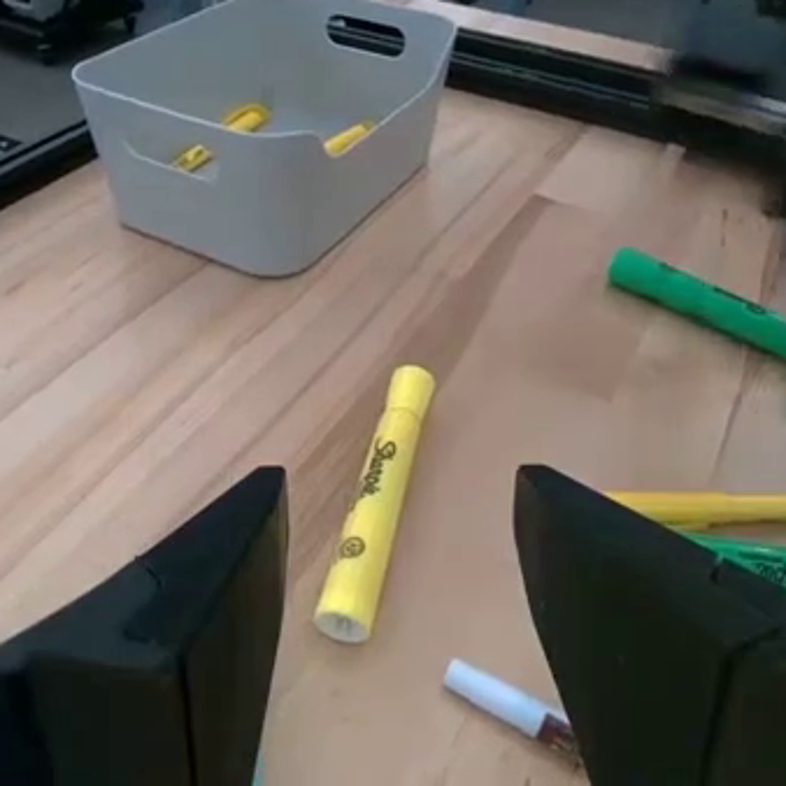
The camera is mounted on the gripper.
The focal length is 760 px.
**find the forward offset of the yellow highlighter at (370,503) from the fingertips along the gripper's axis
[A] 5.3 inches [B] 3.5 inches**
[A]

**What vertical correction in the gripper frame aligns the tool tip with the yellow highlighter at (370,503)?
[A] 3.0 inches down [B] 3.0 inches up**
[A]

